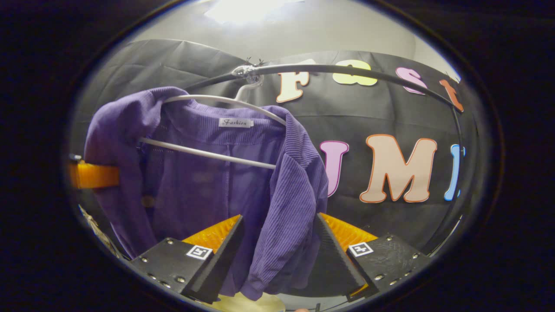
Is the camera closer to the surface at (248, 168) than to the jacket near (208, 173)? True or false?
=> false
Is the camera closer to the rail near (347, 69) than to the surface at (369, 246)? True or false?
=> false
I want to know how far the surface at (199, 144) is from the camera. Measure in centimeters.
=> 17.0 centimeters
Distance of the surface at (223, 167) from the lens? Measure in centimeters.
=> 18.4 centimeters
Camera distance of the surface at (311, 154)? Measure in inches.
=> 8.5 inches
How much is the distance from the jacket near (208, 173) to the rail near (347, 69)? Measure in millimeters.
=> 278 millimeters
